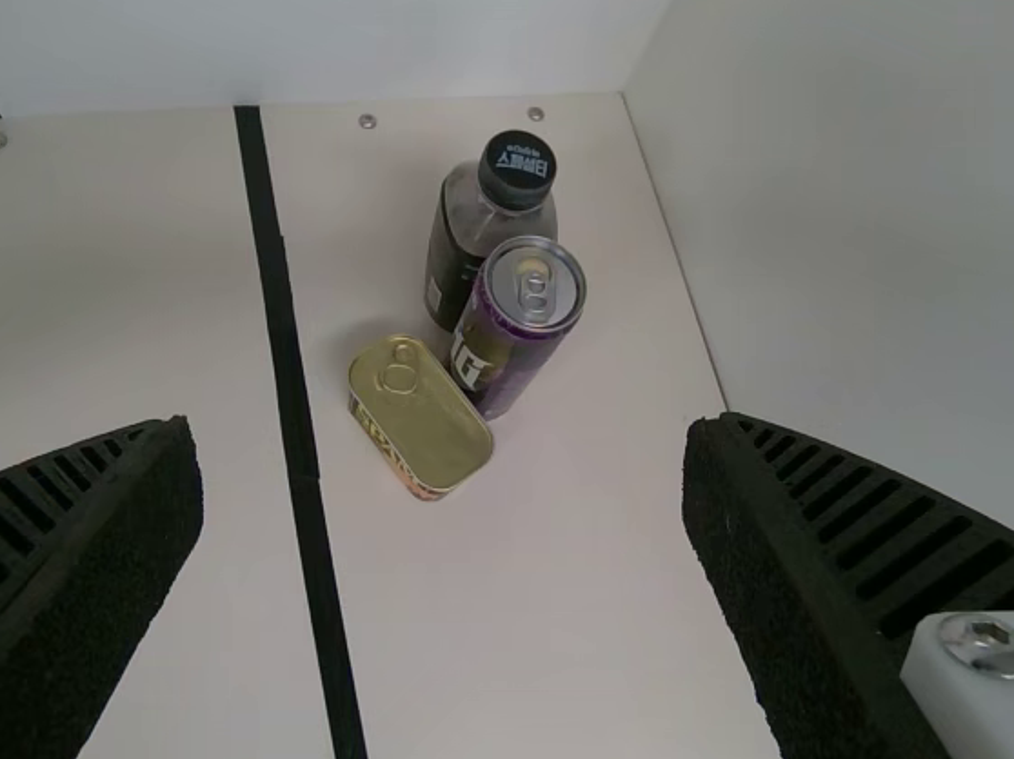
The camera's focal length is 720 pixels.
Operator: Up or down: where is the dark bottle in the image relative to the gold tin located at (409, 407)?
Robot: Up
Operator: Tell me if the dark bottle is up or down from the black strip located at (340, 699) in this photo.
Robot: Up
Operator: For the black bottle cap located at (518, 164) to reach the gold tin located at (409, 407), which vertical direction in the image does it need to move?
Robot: Down
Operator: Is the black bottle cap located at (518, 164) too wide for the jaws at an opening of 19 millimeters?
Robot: Yes
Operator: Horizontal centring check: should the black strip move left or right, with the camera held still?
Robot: Right
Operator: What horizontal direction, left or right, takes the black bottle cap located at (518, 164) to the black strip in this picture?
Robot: Left
